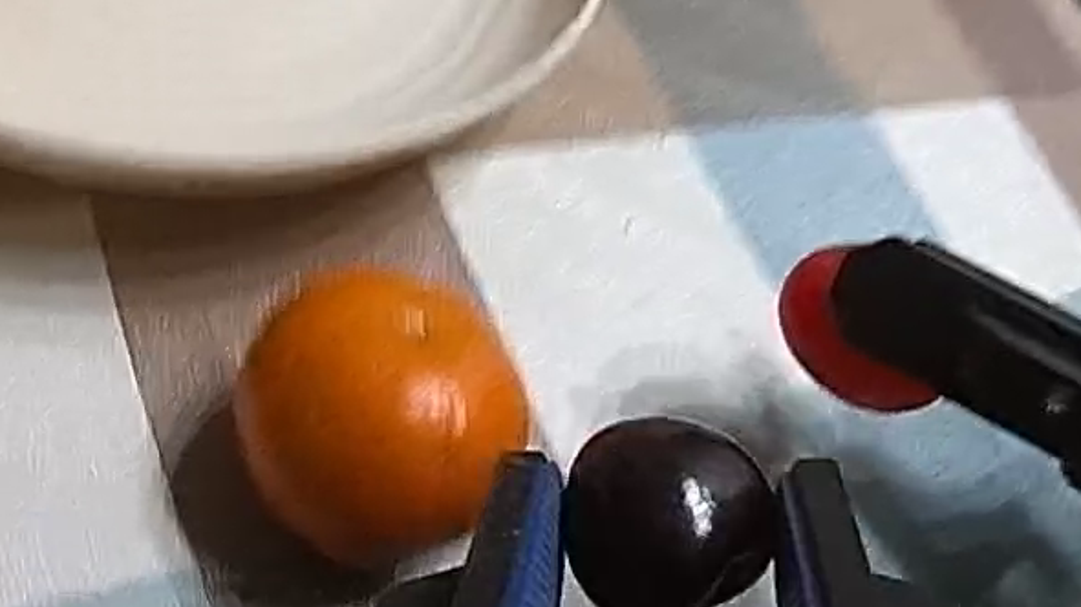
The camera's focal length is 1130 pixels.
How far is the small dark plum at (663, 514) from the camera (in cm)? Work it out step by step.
Real size: about 2.3 cm
Edges: (616, 425), (712, 606)
Apparent size = sqrt((712 - 616)^2 + (606 - 425)^2) = 205 px
Depth = focal length * real size / apparent size = 1130 * 2.3 / 205 = 12.7 cm
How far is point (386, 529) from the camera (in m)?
0.139
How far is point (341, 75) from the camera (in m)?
0.210
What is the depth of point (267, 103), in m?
0.197
